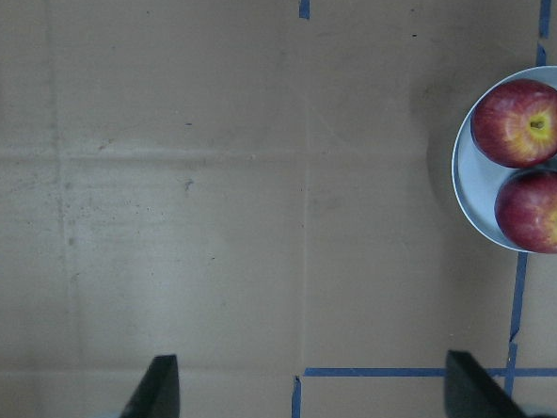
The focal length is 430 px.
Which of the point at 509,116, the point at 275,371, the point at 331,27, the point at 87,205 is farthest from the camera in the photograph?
the point at 275,371

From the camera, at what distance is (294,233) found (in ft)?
1.48

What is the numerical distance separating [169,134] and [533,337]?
44.2cm

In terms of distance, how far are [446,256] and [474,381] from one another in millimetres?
352

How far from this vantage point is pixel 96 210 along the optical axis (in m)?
0.45

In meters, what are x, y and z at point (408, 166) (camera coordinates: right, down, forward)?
(0.132, -0.043, 0.440)

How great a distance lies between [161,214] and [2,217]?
0.16 m

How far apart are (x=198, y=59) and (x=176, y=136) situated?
0.253 feet

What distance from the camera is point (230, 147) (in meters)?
0.44

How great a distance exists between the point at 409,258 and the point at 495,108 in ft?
0.56

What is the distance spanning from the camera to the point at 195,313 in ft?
1.53

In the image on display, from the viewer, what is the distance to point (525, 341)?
0.47 metres

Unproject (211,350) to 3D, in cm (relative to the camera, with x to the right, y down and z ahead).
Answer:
(-7.3, 15.3, 47.3)

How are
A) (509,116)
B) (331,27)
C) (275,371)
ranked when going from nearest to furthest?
(509,116) → (331,27) → (275,371)

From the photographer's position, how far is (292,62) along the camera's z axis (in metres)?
0.42

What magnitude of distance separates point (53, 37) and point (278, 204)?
0.27 meters

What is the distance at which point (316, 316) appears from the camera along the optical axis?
46.7cm

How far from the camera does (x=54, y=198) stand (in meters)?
0.44

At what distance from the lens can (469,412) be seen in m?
0.13

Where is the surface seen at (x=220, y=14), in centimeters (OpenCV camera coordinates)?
(-5.6, -18.7, 41.5)

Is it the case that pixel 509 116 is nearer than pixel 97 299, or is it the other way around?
pixel 509 116

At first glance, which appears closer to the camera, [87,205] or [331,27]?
[331,27]

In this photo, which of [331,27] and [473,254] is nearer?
[331,27]
